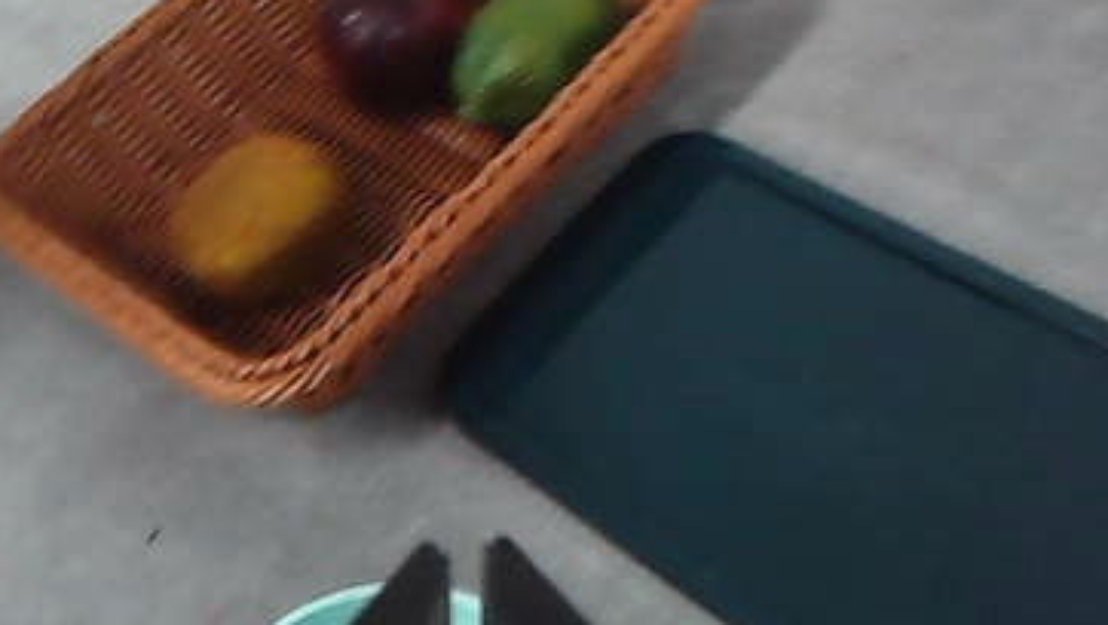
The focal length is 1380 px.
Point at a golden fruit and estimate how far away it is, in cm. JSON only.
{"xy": [258, 209], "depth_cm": 50.8}
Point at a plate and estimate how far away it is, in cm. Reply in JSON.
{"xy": [910, 461], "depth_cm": 45.1}
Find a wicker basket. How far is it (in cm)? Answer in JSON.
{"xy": [114, 124], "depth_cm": 57.4}
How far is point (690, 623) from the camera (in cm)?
43.6
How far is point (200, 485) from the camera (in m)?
0.505
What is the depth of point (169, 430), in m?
0.523
